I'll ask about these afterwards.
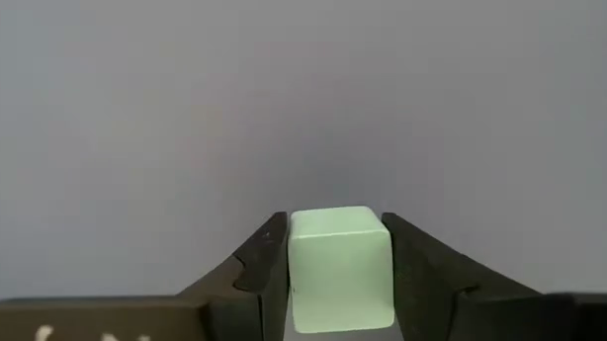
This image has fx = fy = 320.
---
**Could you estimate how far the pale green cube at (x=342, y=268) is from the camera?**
8.8 centimetres.

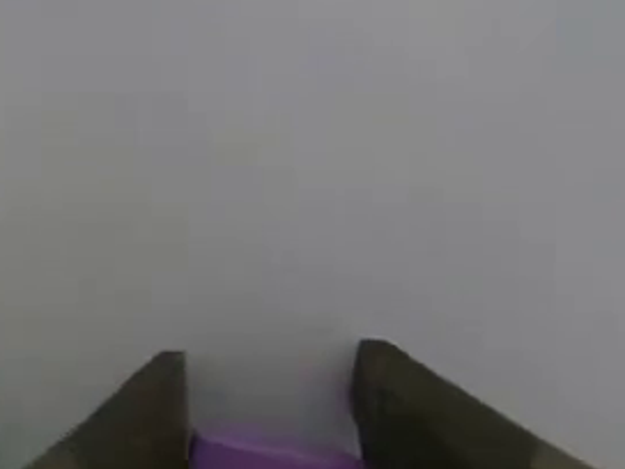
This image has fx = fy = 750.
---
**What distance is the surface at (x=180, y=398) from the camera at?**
9.0 centimetres.

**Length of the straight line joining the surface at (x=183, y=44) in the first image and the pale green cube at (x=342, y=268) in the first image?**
8.3 centimetres.

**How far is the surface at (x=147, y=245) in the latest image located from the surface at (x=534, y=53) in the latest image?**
6.8 centimetres.

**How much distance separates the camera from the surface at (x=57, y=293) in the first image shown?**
11.3 centimetres.

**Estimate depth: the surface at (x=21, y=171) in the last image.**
10.8 centimetres.

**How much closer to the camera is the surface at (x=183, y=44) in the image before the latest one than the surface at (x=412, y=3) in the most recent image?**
2.2 centimetres.

